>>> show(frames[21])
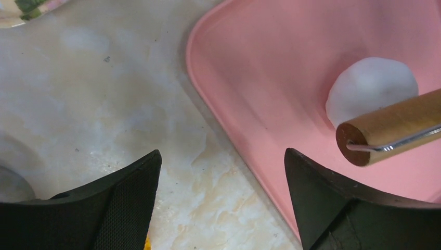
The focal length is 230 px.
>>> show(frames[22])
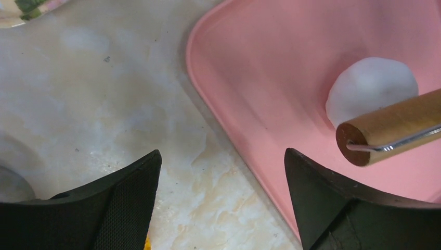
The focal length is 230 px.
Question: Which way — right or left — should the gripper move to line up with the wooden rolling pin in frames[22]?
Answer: right

